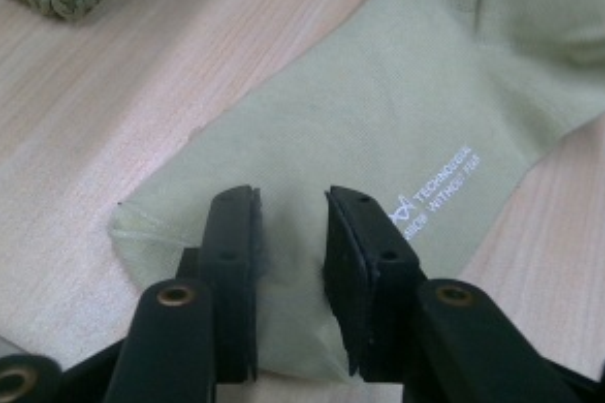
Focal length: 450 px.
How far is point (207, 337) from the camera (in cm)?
5.9
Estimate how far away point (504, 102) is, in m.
0.141
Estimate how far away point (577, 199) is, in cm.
13.9
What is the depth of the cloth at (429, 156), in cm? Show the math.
True span ≈ 7.6 cm
Opposite edges: (322, 39), (490, 222)
Span in the image = √((490 − 322)² + (222 − 39)²) = 248 px
Depth = focal length × true span ÷ span in the image = 450 × 7.6 ÷ 248 = 13.8 cm
